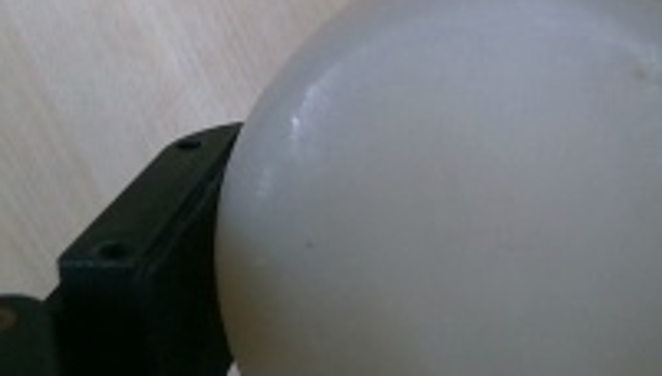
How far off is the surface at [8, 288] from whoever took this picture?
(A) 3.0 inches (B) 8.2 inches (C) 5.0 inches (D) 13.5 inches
(B)
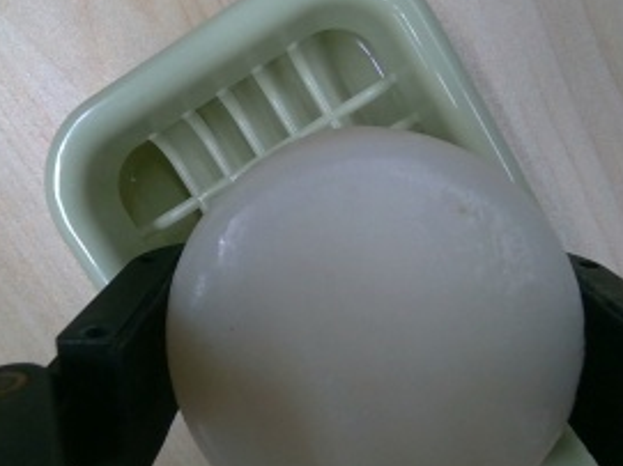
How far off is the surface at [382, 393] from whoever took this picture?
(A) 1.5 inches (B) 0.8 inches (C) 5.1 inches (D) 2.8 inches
(D)
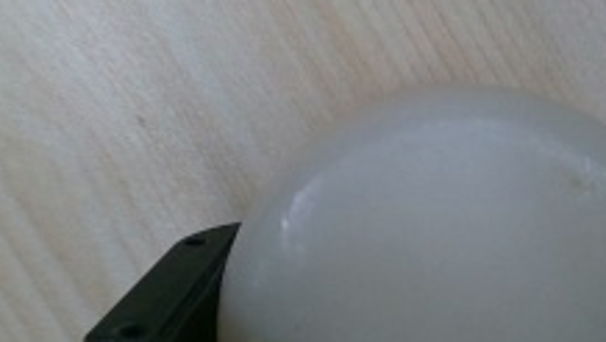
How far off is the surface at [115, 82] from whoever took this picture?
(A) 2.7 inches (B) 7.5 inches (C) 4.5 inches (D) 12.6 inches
(C)
